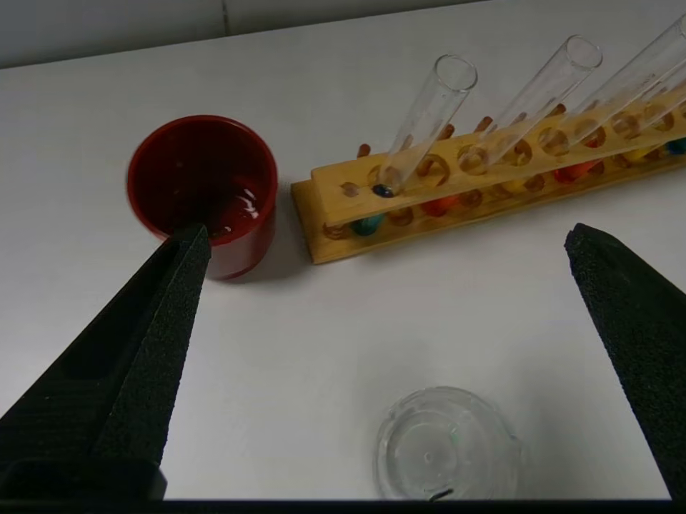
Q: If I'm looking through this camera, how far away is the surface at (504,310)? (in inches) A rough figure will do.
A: That's 14 inches.
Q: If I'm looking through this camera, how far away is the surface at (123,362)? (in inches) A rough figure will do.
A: That's 3 inches.
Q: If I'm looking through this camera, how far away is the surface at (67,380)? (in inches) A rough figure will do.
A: That's 3 inches.
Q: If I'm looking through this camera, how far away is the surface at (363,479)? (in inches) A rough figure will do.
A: That's 12 inches.
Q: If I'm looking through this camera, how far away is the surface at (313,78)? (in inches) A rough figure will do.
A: That's 15 inches.
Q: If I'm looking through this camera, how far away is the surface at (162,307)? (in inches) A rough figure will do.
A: That's 4 inches.
